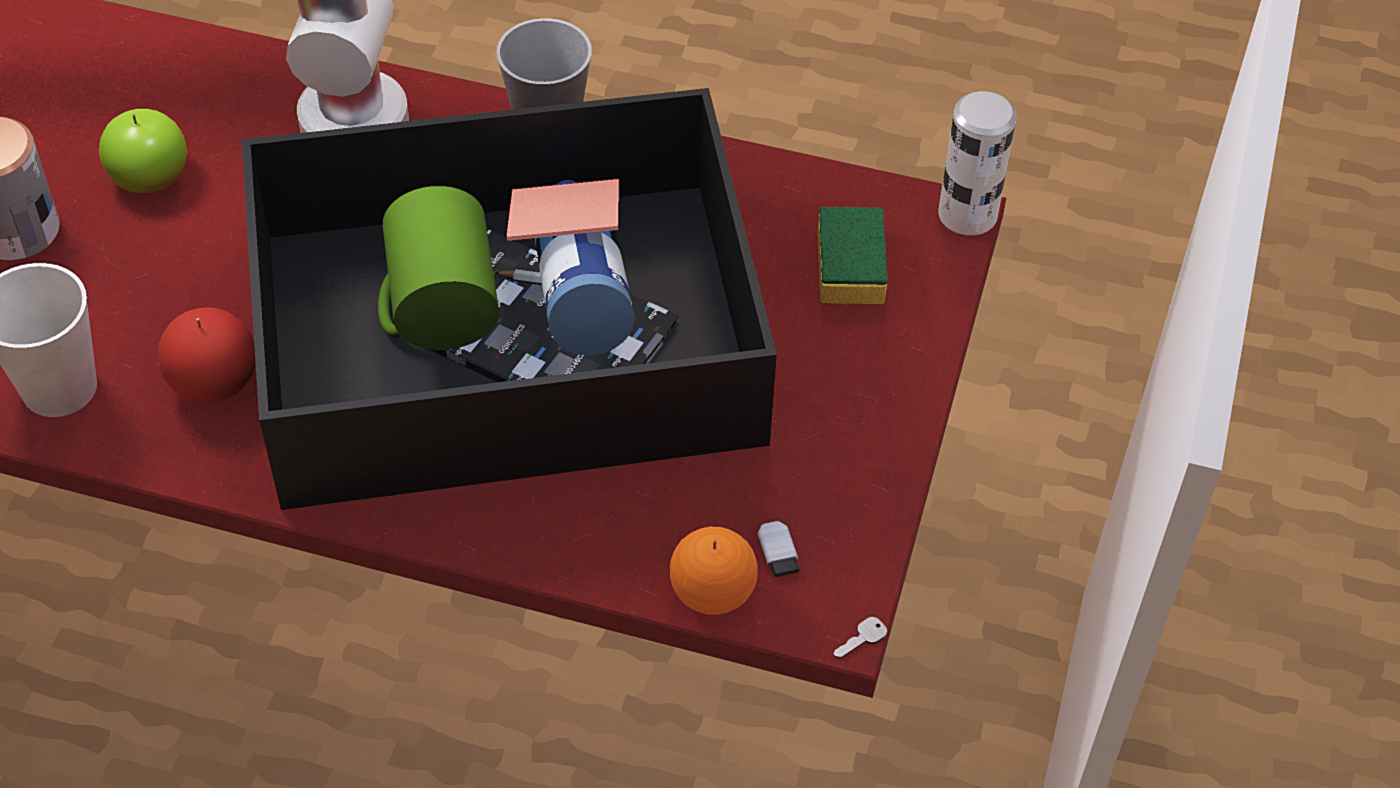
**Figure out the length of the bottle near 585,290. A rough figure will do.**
0.1m.

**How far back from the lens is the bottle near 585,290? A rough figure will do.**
1.7m.

